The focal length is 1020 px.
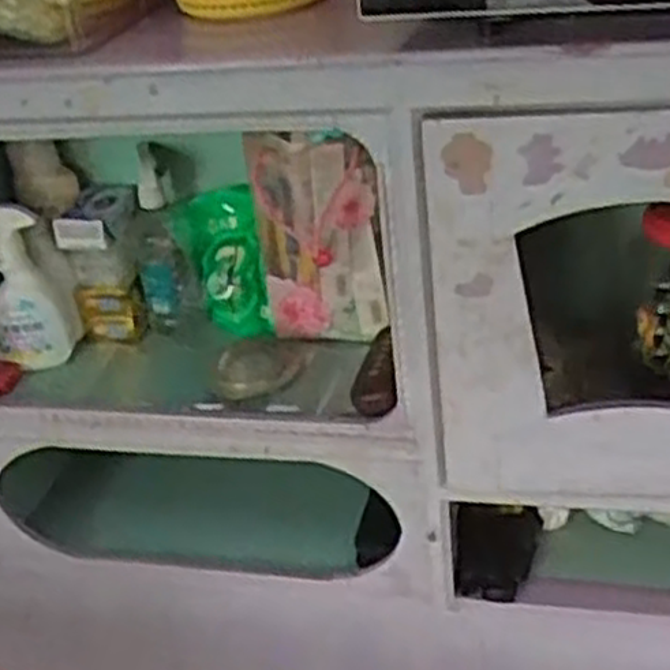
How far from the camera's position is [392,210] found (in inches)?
34.13

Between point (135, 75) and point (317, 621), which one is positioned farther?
point (317, 621)

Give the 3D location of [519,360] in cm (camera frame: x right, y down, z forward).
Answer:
(16.4, 2.3, 90.3)

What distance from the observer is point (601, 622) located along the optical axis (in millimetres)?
1056

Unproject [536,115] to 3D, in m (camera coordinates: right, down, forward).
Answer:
(0.156, -0.170, 0.781)

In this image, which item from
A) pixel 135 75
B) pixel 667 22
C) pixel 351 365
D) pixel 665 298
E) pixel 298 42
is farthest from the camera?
pixel 351 365

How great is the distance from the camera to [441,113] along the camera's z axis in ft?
2.609

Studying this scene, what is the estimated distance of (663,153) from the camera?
0.786 meters

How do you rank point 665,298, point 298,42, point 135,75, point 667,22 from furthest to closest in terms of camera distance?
point 665,298 → point 298,42 → point 135,75 → point 667,22

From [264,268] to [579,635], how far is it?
1.685ft

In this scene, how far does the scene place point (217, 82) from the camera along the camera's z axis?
81.7 centimetres

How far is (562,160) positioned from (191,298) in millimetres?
511

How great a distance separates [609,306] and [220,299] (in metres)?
0.430

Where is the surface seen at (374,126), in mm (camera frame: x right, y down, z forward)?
(32, -169, 818)

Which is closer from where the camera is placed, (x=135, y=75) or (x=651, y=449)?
(x=135, y=75)

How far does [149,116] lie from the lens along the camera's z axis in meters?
0.839

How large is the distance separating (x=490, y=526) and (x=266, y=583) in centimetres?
25.6

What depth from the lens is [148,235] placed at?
1.136m

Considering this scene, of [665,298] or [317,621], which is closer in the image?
[665,298]

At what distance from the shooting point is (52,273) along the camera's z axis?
1.133 m

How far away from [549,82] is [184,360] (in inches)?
22.71

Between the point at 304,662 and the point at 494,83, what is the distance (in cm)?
71.3

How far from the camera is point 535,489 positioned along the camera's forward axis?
38.06 inches
